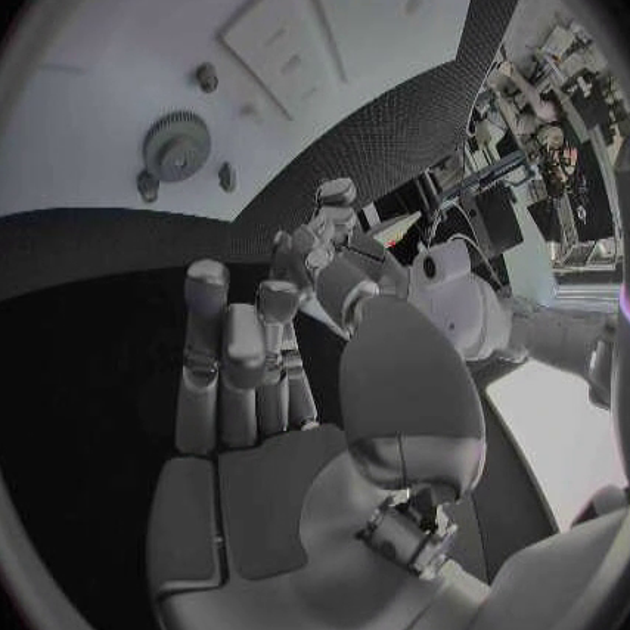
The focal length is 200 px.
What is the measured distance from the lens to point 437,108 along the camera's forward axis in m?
0.227

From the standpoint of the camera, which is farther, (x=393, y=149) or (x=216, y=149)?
(x=393, y=149)

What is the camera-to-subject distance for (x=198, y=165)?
143mm

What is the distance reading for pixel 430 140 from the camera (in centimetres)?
33.0

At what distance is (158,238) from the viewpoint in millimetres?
216

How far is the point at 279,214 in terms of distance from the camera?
374 mm

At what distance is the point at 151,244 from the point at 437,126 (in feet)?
1.719

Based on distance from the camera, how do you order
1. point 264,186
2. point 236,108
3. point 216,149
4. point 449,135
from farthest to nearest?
1. point 449,135
2. point 264,186
3. point 216,149
4. point 236,108

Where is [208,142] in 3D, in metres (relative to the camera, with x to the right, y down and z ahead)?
(-0.095, -0.122, 0.136)

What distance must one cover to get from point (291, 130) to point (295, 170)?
0.259 feet

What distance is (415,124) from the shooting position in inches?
10.26

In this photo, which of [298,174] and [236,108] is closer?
[236,108]

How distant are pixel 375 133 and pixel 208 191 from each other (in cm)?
25.7

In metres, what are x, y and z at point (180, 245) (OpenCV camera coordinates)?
(-0.215, -0.088, 0.268)

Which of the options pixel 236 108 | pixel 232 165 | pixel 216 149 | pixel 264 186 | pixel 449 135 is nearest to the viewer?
pixel 236 108

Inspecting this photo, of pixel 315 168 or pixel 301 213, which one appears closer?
pixel 315 168

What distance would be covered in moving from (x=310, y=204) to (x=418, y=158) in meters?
0.296

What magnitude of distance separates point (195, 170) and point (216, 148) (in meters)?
0.032

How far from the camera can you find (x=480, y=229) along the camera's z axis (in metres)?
0.835

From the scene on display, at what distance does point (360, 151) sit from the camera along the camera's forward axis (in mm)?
292

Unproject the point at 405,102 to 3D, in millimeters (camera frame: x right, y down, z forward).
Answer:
(127, -244, 203)

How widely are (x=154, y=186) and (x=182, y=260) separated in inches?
7.94

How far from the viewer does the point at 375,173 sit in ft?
1.299
